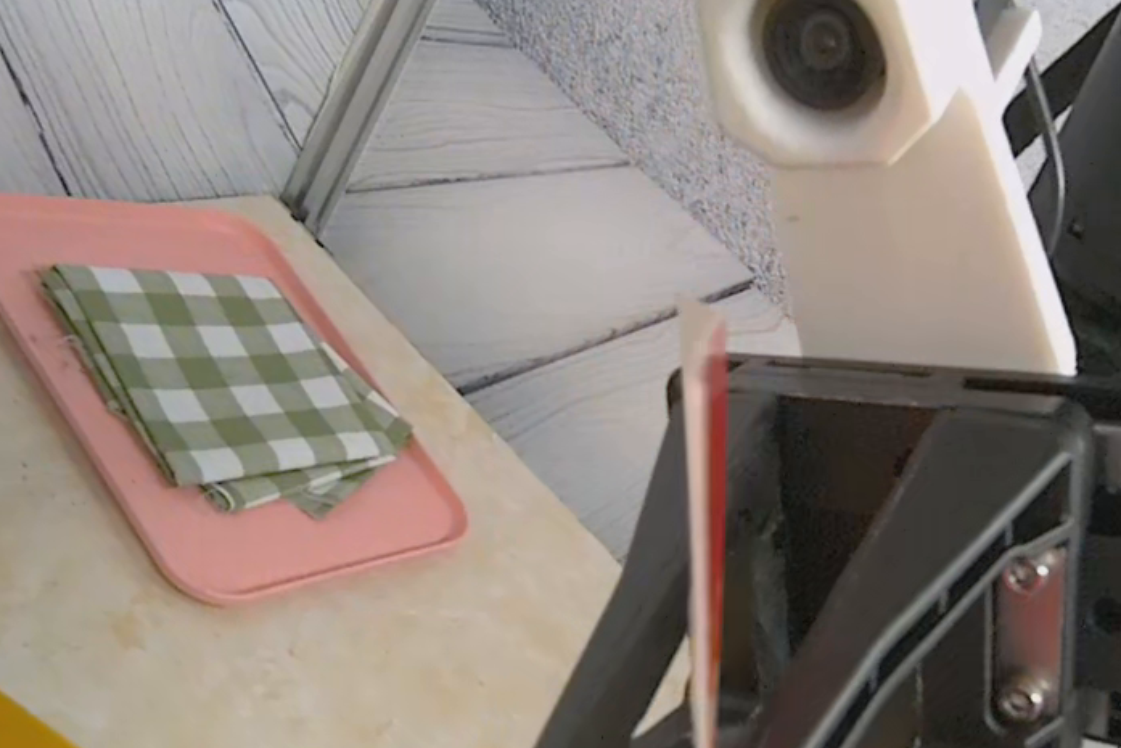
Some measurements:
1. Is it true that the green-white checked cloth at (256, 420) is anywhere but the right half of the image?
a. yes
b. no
a
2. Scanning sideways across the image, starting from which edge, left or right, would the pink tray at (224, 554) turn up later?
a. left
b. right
b
